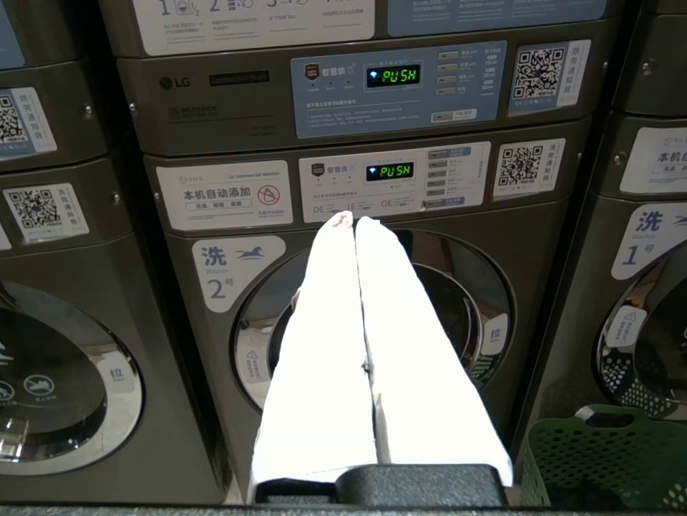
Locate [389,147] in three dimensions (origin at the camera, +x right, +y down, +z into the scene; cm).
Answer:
(6.3, -15.5, 66.9)

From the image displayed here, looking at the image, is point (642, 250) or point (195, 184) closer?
point (195, 184)

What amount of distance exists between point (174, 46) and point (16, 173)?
293 millimetres

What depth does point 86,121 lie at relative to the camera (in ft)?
2.048

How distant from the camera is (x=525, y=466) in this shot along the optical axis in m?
1.058

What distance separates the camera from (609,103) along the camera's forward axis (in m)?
0.729

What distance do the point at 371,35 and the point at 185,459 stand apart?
3.154 feet

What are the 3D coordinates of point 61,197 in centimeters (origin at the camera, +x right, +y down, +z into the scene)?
(-41.1, -8.9, 65.8)

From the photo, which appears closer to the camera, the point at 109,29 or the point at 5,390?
the point at 109,29

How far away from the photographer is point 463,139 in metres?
0.683

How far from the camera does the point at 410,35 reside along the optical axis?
59.0cm

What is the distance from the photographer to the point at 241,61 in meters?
0.580

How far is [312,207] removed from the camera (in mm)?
708

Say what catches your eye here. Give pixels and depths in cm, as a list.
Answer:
- green laundry basket (611,459): 113.8 cm

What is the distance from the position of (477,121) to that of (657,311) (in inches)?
21.54

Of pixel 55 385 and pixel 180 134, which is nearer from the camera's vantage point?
pixel 180 134

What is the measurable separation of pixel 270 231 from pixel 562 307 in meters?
0.588

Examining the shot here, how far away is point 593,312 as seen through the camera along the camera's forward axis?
0.909 metres
